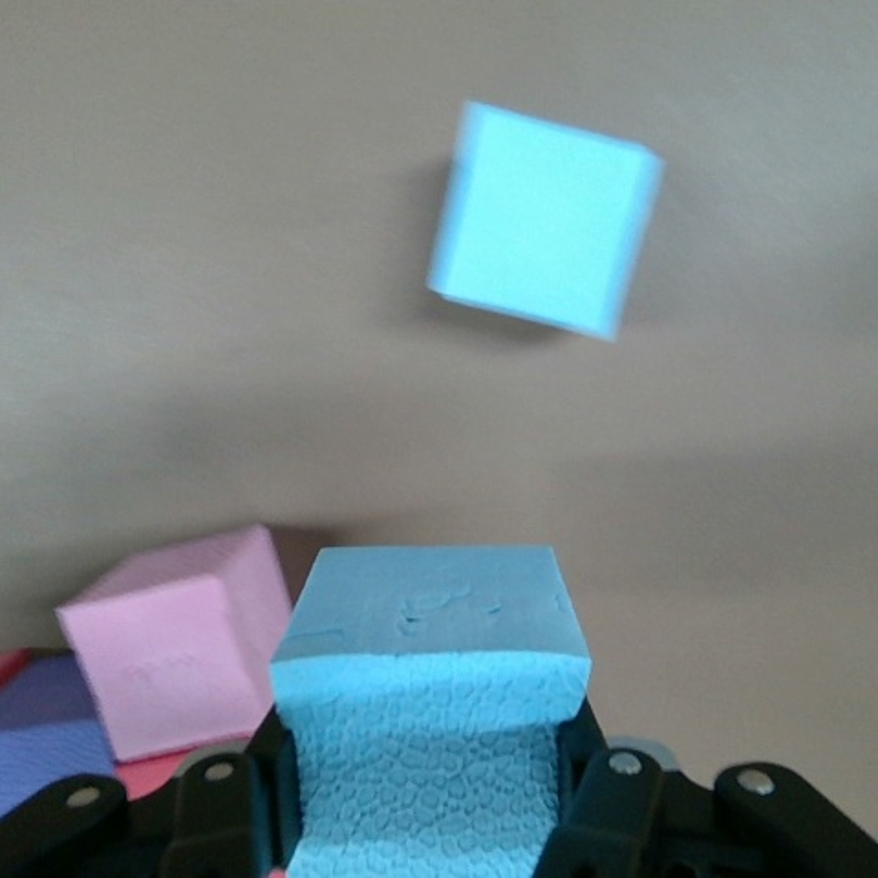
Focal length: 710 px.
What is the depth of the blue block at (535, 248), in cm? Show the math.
Real size ≈ 5.9 cm
Edges: (519, 315), (566, 127)
Size in pixels = √((566 − 519)² + (315 − 127)²) = 194 px
Distance = focal length × real size ÷ size in pixels = 710 × 5.9 ÷ 194 = 21.6 cm
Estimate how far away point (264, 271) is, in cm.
28.5
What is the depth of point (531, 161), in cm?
22.0
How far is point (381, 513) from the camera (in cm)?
30.5
